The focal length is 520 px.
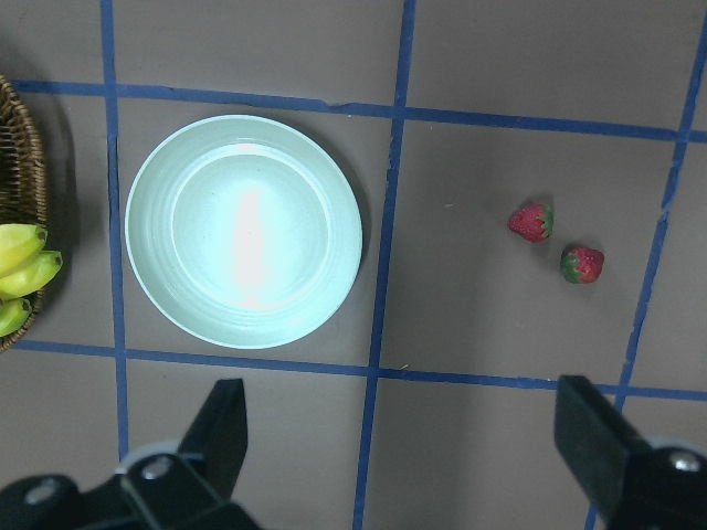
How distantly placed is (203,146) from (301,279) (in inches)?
5.44

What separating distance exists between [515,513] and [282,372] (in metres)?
0.284

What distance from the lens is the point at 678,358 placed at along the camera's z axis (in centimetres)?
48.7

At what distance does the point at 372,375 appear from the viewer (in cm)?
49.2

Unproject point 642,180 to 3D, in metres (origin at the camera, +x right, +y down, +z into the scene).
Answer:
(0.241, -0.071, 0.443)

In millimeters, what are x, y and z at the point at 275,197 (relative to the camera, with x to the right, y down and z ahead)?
(-74, -56, 441)

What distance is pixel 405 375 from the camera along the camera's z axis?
1.614 ft

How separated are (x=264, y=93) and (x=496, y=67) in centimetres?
19.0

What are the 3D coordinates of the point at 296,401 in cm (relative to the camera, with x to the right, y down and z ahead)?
(-6.3, 13.4, 49.9)

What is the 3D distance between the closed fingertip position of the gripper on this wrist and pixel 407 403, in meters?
0.356

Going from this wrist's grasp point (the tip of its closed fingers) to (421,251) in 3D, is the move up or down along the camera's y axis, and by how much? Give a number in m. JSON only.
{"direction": "up", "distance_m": 0.049}

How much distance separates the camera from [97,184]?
44.6cm

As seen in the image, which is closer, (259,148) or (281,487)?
(259,148)

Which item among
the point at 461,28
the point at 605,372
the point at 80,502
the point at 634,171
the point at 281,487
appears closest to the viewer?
the point at 80,502

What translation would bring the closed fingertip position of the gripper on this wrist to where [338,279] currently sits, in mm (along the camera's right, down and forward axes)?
(-32, -24, 290)

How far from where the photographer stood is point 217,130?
1.361 feet

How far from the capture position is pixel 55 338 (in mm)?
483

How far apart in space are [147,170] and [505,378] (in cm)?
36.9

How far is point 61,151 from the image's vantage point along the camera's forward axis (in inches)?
17.27

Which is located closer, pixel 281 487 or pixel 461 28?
pixel 461 28

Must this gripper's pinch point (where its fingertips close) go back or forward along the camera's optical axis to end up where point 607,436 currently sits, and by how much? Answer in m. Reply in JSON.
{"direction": "back", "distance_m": 0.045}

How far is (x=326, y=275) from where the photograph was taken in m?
0.453

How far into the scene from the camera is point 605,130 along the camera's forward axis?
0.432 metres

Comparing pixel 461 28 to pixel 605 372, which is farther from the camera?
pixel 605 372

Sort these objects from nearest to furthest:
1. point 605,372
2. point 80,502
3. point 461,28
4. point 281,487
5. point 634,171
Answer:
point 80,502 < point 461,28 < point 634,171 < point 605,372 < point 281,487

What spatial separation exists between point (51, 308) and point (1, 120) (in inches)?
6.62

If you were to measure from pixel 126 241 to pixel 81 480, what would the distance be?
0.896 feet
